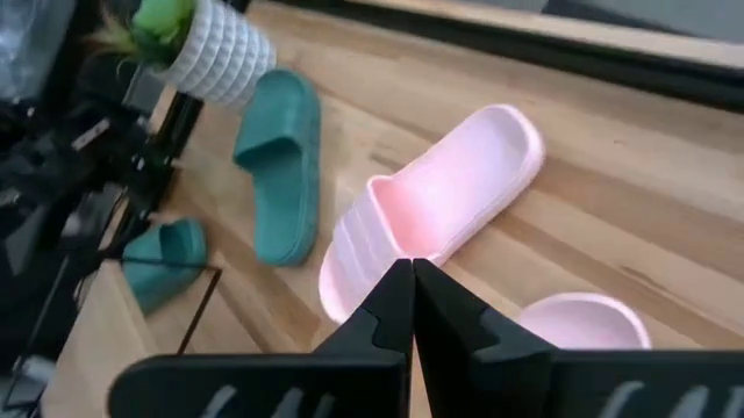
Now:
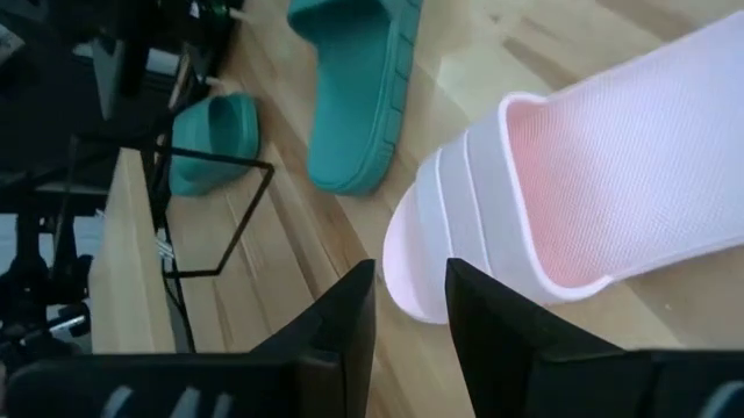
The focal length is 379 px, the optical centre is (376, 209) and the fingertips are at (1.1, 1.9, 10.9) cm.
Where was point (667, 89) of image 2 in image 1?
[446, 161]
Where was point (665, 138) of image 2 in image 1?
[451, 183]
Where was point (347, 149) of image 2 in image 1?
[283, 232]
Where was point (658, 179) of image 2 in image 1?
[451, 202]
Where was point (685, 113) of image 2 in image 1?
[456, 169]
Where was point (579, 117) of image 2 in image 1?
[409, 183]
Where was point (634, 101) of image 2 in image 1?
[433, 169]
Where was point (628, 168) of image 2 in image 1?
[436, 200]
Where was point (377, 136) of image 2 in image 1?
[303, 220]
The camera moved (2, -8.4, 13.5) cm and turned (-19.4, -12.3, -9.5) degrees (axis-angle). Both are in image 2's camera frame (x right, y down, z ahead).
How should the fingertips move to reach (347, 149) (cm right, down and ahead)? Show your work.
Same point in image 1: (283, 232)
Lens distortion: small
Corrected for the turn = (283, 232) rotated by (19.4, 12.3, 9.5) degrees = (373, 93)
Disparity in y = 93 − 149 = -56 px
Pixels from centre = 93 − 209 = -116 px
Depth = (focal length × move down − pixels from centre × move ahead) ÷ disparity = (379 × (-8.4) − (-116) × 13.5) ÷ (-56) = (-3183.6 − (-1566)) ÷ (-56) = -1617.6 ÷ (-56) = 28.9 cm
Right of the camera = (x − centre x) × depth ÷ focal length = (347 − 376) × 28.9 ÷ 379 = -2.2 cm
Down from the camera = (y − centre y) × depth ÷ focal length = (149 − 209) × 28.9 ÷ 379 = -4.6 cm
Offset = (right, down, depth) − fingertips = (-2.2, -4.6, 28.9) − (1.1, 1.9, 10.9) = (-3.3, -6.5, 18.0) cm
If I closed now, would that point be between the fingertips? no
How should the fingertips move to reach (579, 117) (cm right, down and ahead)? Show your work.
Same point in image 1: (409, 183)
Lens distortion: small
Corrected for the turn = (409, 183) rotated by (19.4, 12.3, 9.5) degrees = (517, 55)
Disparity in x = 517 − 579 = -62 px
Pixels from centre = 517 − 376 = 141 px
Depth = (focal length × move right − pixels from centre × move ahead) ÷ disparity = (379 × 2 − 141 × 13.5) ÷ (-62) = (758 − 1903.5) ÷ (-62) = -1145.5 ÷ (-62) = 18.5 cm
Right of the camera = (x − centre x) × depth ÷ focal length = (579 − 376) × 18.5 ÷ 379 = 9.9 cm
Down from the camera = (y − centre y) × depth ÷ focal length = (117 − 209) × 18.5 ÷ 379 = -4.5 cm
Offset = (right, down, depth) − fingertips = (9.9, -4.5, 18.5) − (1.1, 1.9, 10.9) = (8.8, -6.4, 7.6) cm
If I closed now, would that point be between the fingertips? no
